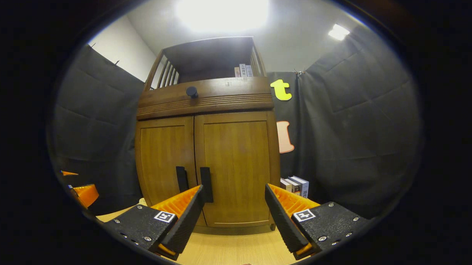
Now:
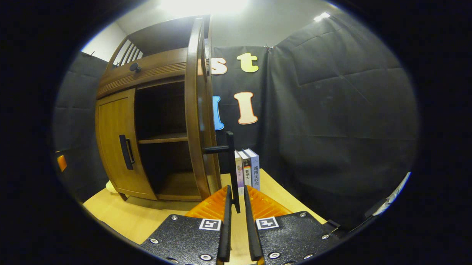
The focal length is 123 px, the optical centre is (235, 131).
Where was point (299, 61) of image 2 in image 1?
[330, 89]
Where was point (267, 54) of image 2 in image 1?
[297, 80]
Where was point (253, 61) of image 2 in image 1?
[285, 88]
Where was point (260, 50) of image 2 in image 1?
[290, 76]
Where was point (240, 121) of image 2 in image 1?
[278, 150]
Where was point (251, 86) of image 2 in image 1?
[287, 114]
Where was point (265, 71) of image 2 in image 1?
[298, 99]
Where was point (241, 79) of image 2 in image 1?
[277, 108]
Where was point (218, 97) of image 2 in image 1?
hidden
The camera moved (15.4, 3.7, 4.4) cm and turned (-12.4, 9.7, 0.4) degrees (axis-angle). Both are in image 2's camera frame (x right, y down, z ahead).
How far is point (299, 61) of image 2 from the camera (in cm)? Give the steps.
Same point in image 1: (330, 89)
Lens distortion: too large to triangulate
Depth by eye ≈ 63.4 cm
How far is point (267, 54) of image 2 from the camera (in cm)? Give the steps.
Same point in image 1: (297, 80)
Lens distortion: too large to triangulate
Depth by eye ≈ 102.1 cm
